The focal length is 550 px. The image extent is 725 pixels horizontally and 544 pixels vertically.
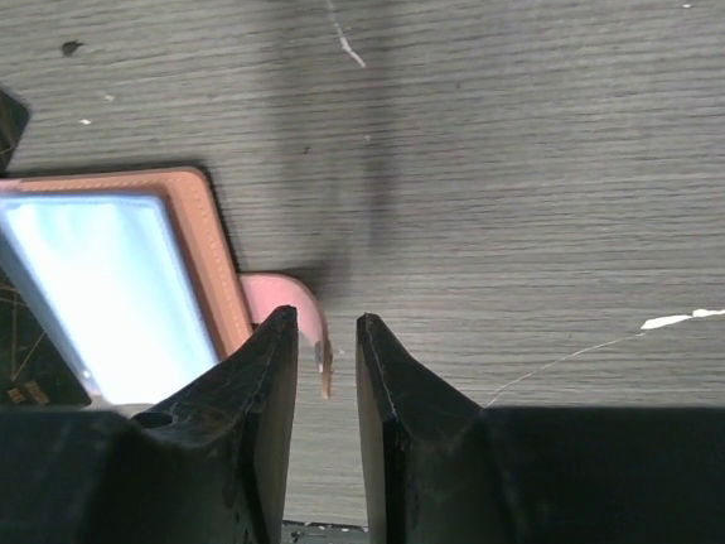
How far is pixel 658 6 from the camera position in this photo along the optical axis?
0.118m

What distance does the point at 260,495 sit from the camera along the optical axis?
3.11 inches

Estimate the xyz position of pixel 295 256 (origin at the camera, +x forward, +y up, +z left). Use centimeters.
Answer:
(17.2, 0.5, 2.1)

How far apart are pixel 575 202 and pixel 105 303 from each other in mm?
151

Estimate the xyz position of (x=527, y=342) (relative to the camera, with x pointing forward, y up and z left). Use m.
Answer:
(0.186, -0.024, -0.055)

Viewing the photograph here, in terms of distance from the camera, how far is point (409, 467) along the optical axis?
0.168 feet

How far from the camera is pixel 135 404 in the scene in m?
0.226

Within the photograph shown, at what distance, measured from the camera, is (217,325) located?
0.186m

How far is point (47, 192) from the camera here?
0.158 meters

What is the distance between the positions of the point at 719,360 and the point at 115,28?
206 millimetres

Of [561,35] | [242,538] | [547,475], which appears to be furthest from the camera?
[561,35]

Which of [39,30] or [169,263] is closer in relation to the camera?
[39,30]

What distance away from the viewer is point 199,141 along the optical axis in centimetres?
14.8

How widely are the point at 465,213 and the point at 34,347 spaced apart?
15.9cm

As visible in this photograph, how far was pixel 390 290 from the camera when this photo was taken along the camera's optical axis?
0.581 ft

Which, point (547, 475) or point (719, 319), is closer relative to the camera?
point (547, 475)

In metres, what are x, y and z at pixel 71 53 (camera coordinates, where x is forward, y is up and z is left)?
(0.135, 0.056, 0.075)

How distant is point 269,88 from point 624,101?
0.087m

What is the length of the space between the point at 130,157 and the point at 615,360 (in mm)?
168

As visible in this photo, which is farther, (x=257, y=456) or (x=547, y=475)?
(x=257, y=456)

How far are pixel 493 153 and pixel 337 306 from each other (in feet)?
0.238

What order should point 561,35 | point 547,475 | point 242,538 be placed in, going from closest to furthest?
point 547,475
point 242,538
point 561,35

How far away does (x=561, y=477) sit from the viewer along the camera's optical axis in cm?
3.3
